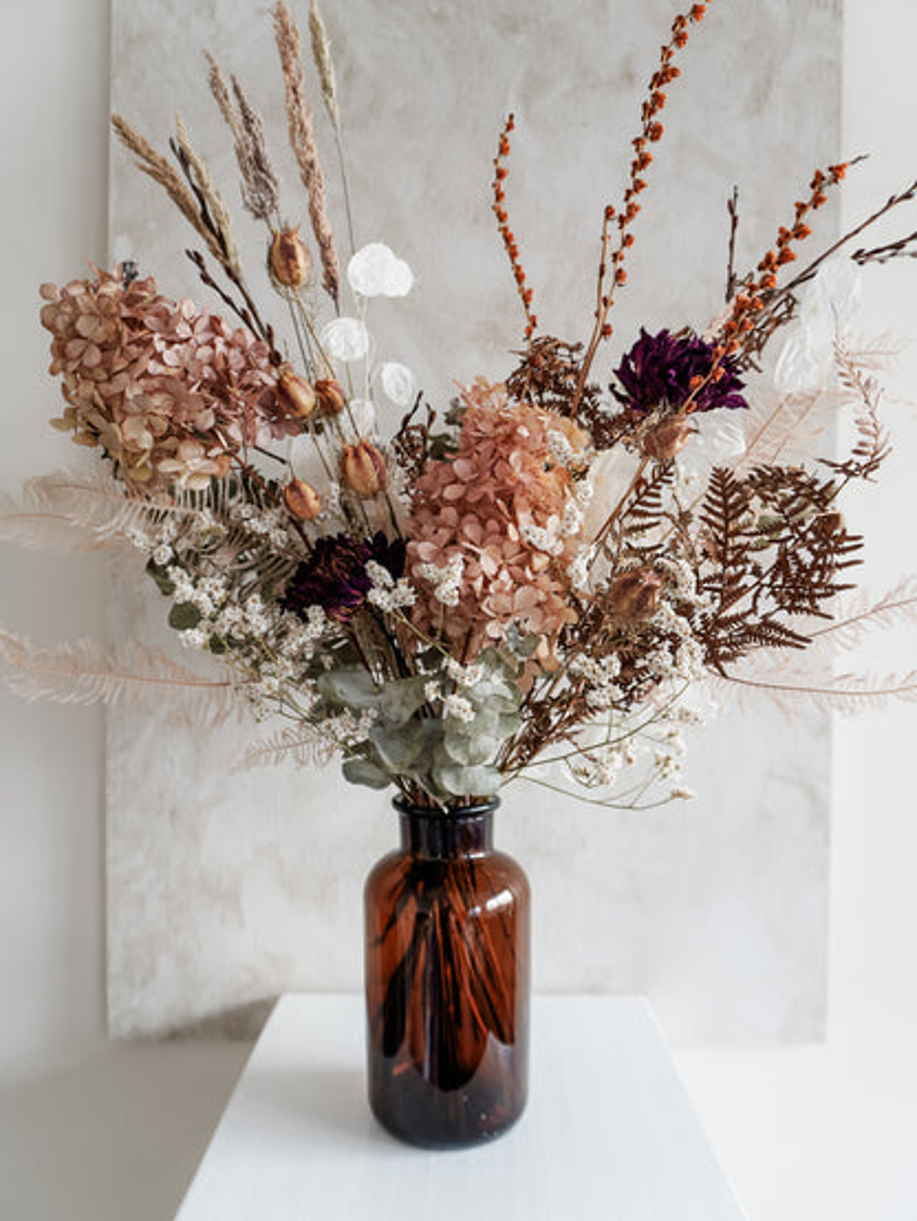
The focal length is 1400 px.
> please estimate depth for the amber glass bottle vase
I need it in centimeters. A rough figure will do. Tell me briefly.
About 90 cm from the camera.
> please estimate depth for the dried grass stalk at (247, 144)
I need it in centimeters. A rough figure will do. Tell me briefly.
About 81 cm from the camera.
> please estimate depth for the dark purple dried flower at (675, 375)
I need it in centimeters. A rough figure will do. Tell me briefly.
About 81 cm from the camera.
